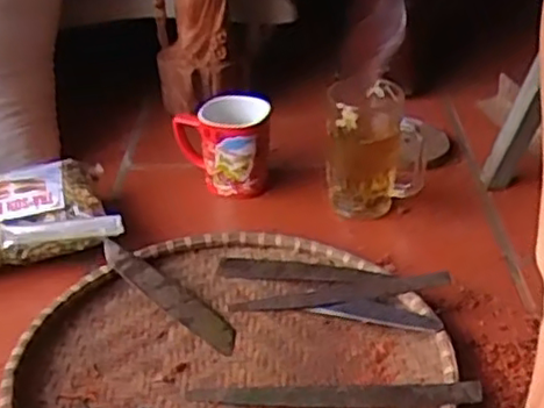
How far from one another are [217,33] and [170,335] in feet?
1.42

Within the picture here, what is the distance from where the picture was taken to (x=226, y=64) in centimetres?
95.1

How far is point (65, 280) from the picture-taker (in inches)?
28.33

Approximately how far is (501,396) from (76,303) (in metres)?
0.36

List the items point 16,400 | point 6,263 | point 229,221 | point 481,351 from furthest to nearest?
point 229,221 > point 6,263 > point 481,351 > point 16,400

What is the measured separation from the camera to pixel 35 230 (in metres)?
0.70

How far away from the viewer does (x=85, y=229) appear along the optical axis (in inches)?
27.68

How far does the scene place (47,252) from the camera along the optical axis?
2.329 feet

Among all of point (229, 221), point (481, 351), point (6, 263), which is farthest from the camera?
point (229, 221)

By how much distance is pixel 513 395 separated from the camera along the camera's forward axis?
57.3cm

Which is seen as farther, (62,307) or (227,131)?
(227,131)

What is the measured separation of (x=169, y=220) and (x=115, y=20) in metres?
0.35

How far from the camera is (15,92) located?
831 millimetres

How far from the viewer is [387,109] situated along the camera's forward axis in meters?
0.75

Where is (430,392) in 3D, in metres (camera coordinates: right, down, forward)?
(0.116, 0.138, 0.546)

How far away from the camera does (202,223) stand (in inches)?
32.18

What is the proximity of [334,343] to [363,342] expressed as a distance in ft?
0.08

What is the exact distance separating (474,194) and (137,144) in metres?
0.40

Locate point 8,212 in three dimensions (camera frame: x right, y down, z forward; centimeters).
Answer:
(-24.9, 0.8, 70.7)

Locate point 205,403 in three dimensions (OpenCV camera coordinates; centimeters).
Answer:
(-5.1, 15.4, 57.1)

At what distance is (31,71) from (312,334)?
0.46 m

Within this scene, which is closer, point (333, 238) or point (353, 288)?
point (353, 288)

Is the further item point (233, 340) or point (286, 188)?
point (286, 188)
